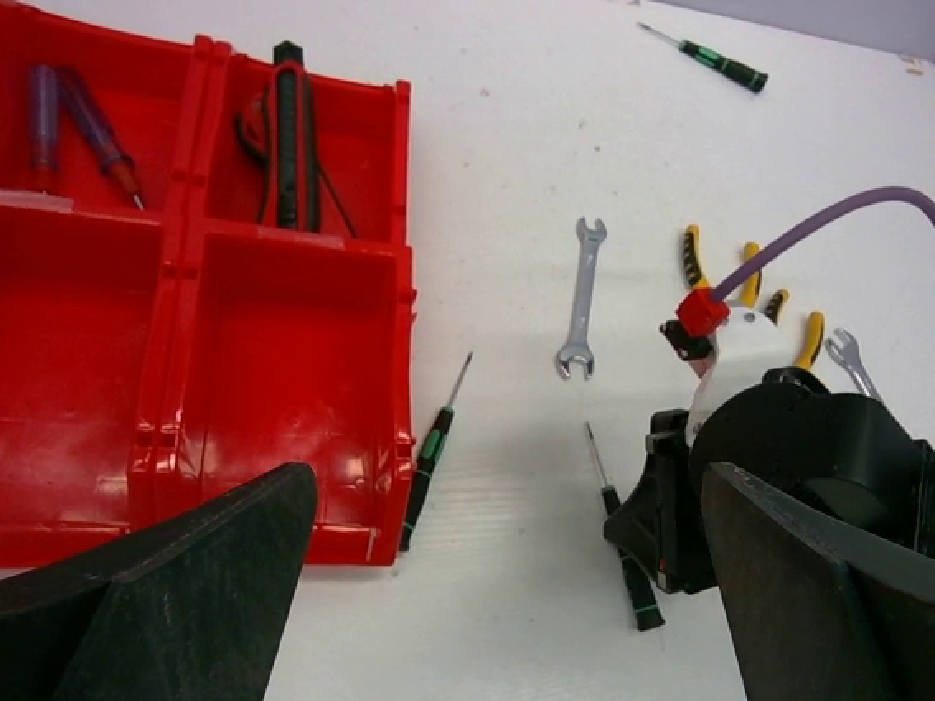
hey which is nearer the gripper tips, the silver wrench or the tray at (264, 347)? Use a full sentence. -> Relative to the fingertips, the closer of the silver wrench and the tray is the tray.
Tell me the sideways distance I'd have to cover to line up with the red-black knife. Roughly is fine. Use a full sentence. -> The TCP must translate sideways to align with the red-black knife, by 6 inches to the left.
how much further does the gripper need to advance to be level with the red-black knife
Roughly is fine. Use a full sentence. -> The gripper's remaining advance to be level with the red-black knife is 12 inches.
